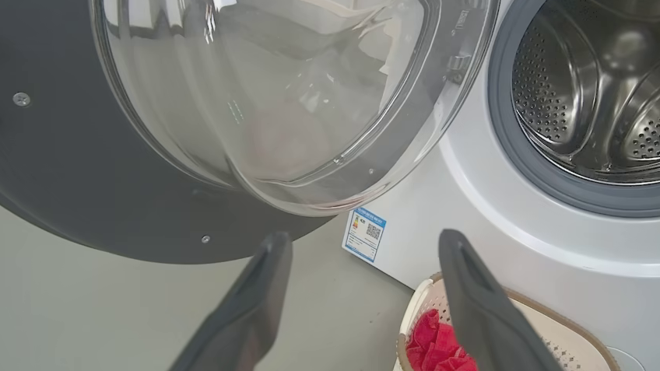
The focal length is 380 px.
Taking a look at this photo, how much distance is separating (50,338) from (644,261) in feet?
2.709

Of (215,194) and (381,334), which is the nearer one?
(215,194)

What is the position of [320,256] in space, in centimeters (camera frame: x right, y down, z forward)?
(-1.9, 14.5, 78.2)

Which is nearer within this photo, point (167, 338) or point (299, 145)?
point (299, 145)

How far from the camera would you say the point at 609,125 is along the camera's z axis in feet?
2.320

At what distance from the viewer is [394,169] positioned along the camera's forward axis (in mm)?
392

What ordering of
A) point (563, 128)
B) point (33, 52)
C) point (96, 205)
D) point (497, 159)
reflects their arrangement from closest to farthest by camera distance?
point (33, 52), point (96, 205), point (497, 159), point (563, 128)

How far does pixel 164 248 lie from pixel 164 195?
0.191ft

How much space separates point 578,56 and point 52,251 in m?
1.026

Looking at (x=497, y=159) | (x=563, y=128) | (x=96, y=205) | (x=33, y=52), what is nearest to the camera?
(x=33, y=52)

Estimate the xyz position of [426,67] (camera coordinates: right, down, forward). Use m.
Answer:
(0.101, -0.124, 0.392)

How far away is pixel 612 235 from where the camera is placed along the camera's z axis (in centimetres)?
48.1

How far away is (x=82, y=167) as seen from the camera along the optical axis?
0.245 m

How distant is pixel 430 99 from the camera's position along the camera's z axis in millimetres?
393

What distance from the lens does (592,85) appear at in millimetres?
704

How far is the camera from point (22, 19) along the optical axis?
18.7 cm

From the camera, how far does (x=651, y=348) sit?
0.488 meters

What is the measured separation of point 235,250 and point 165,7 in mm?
243

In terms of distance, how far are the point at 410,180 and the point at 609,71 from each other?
1.509 ft

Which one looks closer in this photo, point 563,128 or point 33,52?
point 33,52

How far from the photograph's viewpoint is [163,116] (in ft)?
0.839

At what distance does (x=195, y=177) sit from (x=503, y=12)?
15.99 inches

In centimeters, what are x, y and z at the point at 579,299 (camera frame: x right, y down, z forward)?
(36.3, 16.8, 52.5)
